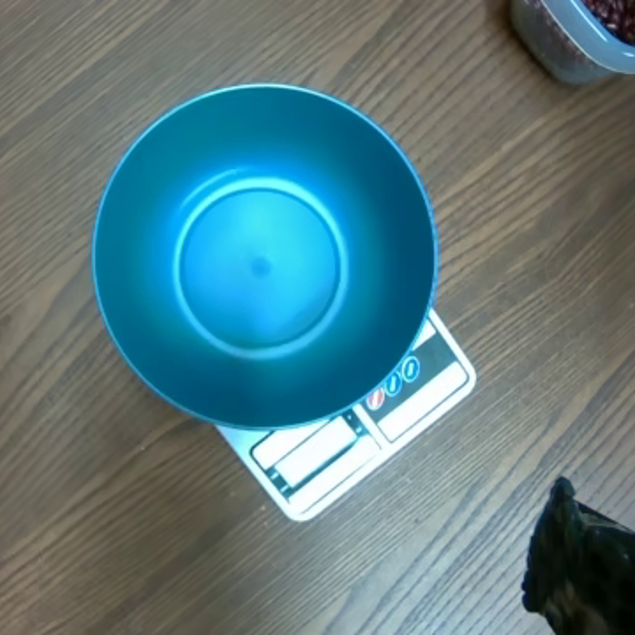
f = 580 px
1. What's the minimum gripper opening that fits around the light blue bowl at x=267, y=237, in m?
0.166 m
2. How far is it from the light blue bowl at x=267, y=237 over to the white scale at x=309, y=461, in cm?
14.2 cm
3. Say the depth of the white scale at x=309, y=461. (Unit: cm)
36.1 cm
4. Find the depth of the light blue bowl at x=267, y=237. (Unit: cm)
34.1 cm
